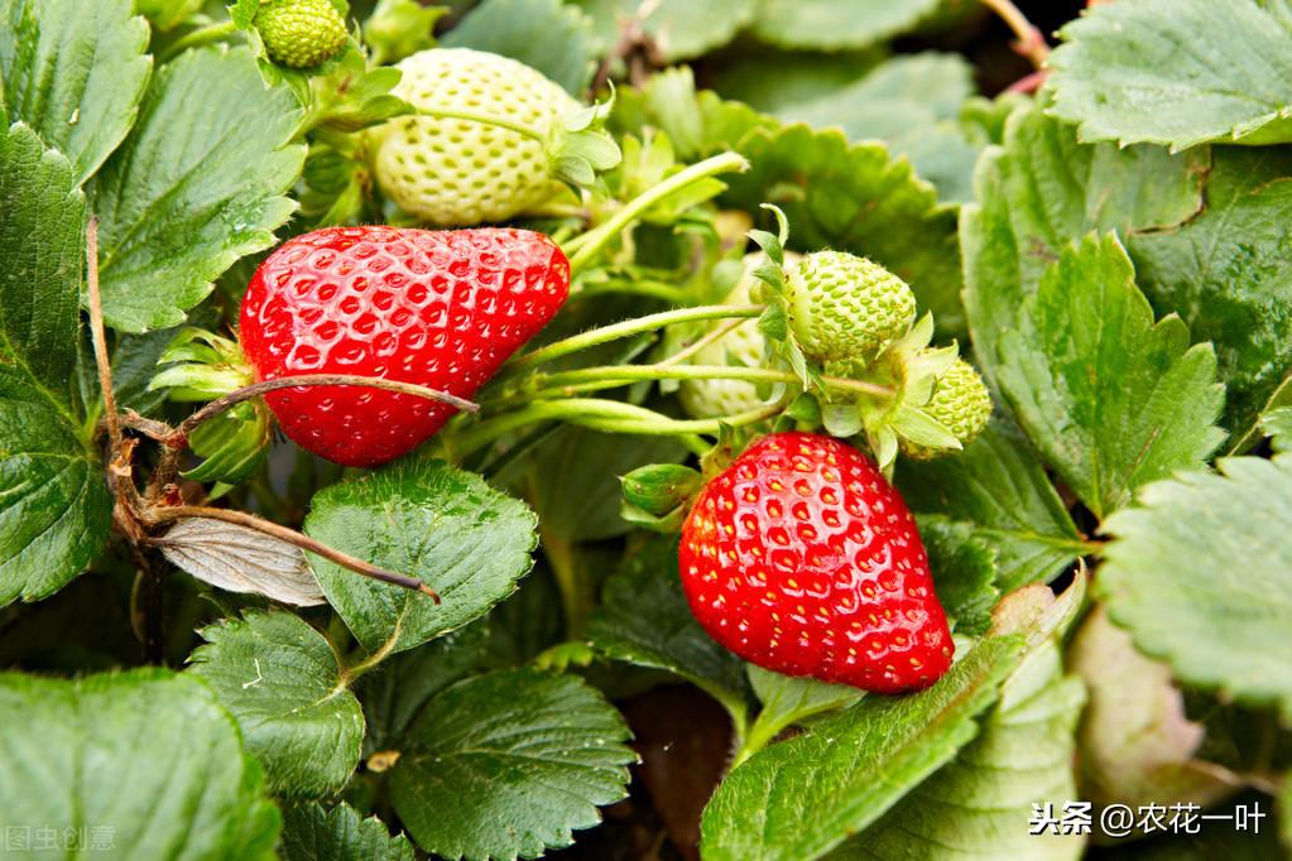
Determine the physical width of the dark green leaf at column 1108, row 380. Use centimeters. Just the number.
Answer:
3.4
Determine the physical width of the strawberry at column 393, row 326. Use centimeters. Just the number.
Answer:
2.9
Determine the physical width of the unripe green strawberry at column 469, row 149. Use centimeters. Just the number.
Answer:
2.8
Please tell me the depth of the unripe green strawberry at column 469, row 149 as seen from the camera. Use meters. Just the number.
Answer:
0.258
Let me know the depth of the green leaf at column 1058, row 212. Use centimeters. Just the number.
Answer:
27.6
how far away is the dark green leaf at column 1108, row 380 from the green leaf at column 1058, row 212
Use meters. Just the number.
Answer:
0.036
